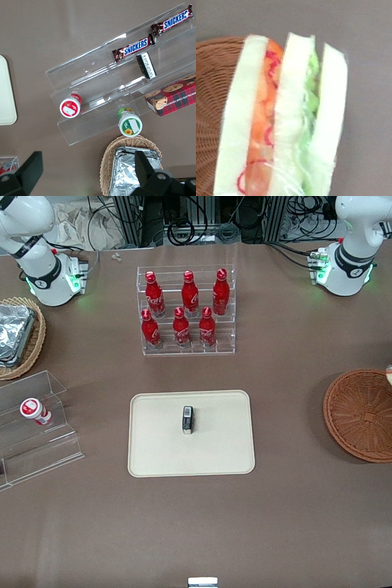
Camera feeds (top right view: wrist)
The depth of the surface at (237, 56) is 0.539 m.
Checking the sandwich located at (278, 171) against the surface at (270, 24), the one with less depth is the sandwich located at (278, 171).
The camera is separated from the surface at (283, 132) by 0.137 m.
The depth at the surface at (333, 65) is 0.164 m.
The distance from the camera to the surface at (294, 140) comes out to 0.136 m.
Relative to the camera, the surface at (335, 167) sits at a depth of 0.577 m.
